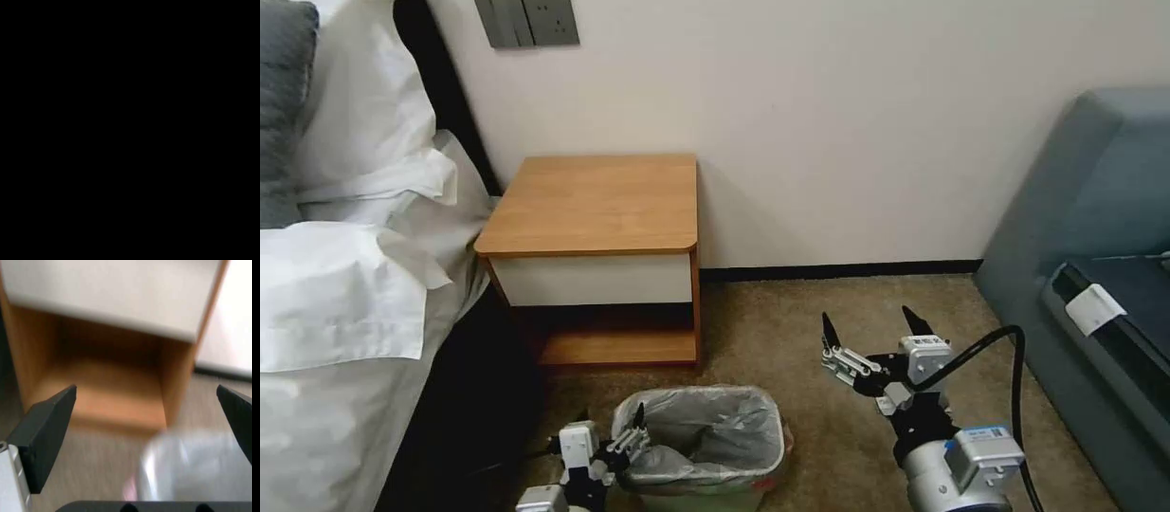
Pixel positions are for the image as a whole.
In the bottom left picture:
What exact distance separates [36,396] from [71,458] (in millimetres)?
154

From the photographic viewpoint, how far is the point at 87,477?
419mm

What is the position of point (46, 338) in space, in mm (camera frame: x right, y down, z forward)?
(-231, -104, 499)

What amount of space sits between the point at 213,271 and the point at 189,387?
48.3 centimetres

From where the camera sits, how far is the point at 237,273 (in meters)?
0.577

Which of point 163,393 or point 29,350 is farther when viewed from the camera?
point 163,393

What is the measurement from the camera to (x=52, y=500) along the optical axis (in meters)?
0.380

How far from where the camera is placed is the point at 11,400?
50.4 centimetres

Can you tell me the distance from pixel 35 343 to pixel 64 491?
11.07 inches

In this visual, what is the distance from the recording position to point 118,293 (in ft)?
0.984

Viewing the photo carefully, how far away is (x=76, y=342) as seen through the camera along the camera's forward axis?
637 millimetres

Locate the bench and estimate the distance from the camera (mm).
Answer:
(102, 400), 491 mm

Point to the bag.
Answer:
(186, 466)

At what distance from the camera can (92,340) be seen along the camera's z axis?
0.660 meters

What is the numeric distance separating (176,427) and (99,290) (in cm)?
42.5

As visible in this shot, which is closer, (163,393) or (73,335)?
(163,393)

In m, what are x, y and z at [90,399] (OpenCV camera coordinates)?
(-0.100, 0.029, 0.485)

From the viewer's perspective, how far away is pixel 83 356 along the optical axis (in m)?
0.596

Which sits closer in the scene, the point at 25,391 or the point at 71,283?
the point at 71,283
